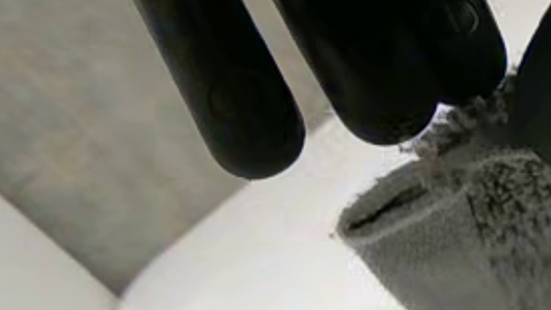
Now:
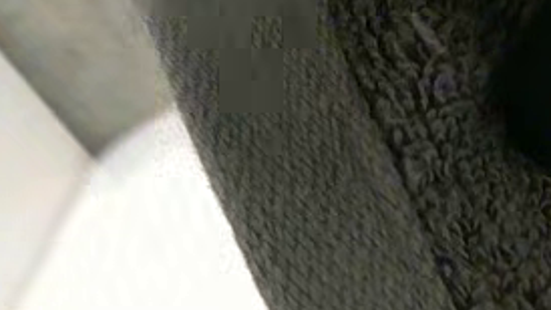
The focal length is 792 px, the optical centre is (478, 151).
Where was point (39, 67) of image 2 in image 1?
[57, 220]
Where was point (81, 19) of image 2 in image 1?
[91, 170]
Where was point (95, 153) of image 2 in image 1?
[119, 293]
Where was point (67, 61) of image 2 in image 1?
[82, 210]
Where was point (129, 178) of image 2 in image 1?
out of view
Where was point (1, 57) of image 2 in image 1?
[23, 218]
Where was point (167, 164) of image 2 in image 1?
[201, 296]
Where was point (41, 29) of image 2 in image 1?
[55, 185]
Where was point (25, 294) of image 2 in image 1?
out of view
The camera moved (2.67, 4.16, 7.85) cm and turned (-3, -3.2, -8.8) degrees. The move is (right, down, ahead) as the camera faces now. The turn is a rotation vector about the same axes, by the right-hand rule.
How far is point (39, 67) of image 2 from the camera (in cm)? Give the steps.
Match in image 1: (57, 220)
Lens distortion: small
Corrected for the turn = (57, 220) rotated by (3, 3.2, 8.8) degrees = (110, 117)
Parallax in x = 110 − 39 = 71 px
Pixels from centre = 110 − 478 = -368 px
Depth = (focal length × move right − pixels from centre × move ahead) / parallax = (792 × 2.67 − (-368) × 7.85) / 71 = (2114.64 − (-2888.8)) / 71 = 5003.44 / 71 = 70.5 cm
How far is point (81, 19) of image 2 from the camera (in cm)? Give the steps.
Match in image 1: (91, 170)
Lens distortion: small
Corrected for the turn = (91, 170) rotated by (3, 3.2, 8.8) degrees = (148, 74)
Parallax in x = 148 − 81 = 67 px
Pixels from centre = 148 − 478 = -330 px
Depth = (focal length × move right − pixels from centre × move ahead) / parallax = (792 × 2.67 − (-330) × 7.85) / 67 = (2114.64 − (-2590.5)) / 67 = 4705.14 / 67 = 70.2 cm
